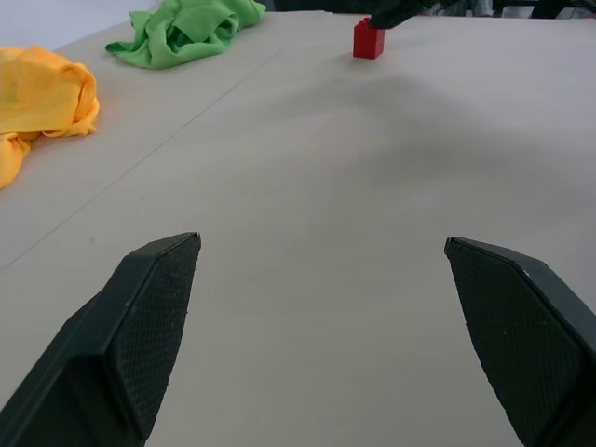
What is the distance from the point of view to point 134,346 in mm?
63

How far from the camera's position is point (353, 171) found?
28.9cm

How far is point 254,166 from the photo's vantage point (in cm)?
31.1

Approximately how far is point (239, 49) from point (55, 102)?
0.270 meters

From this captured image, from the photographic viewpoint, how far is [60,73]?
399 millimetres

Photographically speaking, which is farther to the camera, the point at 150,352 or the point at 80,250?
the point at 80,250

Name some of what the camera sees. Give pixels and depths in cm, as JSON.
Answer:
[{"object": "red cube", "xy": [370, 39], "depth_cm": 45.6}]

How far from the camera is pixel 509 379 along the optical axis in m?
0.073

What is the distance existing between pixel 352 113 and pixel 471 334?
309 mm

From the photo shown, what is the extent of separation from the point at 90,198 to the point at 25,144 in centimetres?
13.8

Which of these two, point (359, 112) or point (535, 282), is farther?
point (359, 112)

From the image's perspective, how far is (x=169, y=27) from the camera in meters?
0.544

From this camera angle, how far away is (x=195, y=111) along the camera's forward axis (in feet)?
1.337

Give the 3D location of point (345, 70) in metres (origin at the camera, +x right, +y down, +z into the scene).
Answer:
(0.059, -0.190, 0.451)

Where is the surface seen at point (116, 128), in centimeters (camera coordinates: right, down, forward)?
(-19.5, -10.3, 39.6)

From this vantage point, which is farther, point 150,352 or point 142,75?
point 142,75

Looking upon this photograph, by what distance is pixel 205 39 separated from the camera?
1.843 feet
